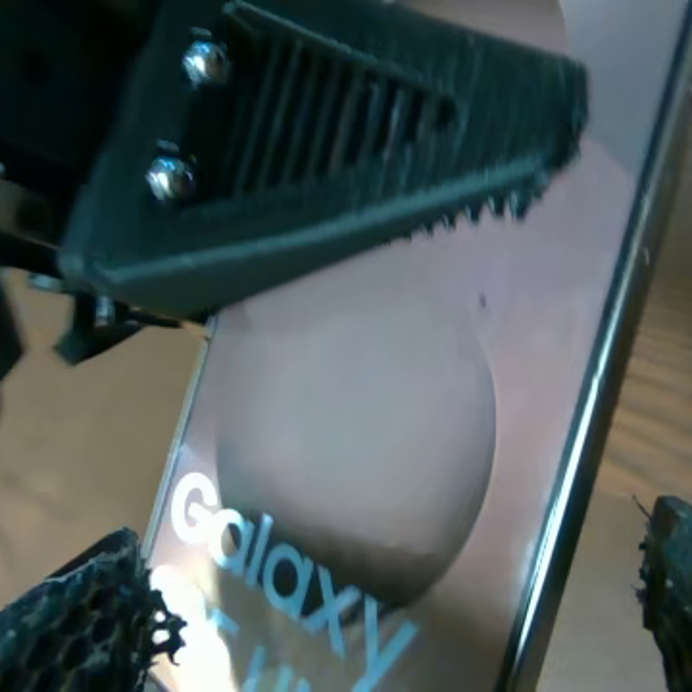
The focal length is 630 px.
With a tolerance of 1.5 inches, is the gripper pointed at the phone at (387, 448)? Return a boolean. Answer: True
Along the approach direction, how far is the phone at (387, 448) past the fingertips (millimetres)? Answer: Close to 5 millimetres.
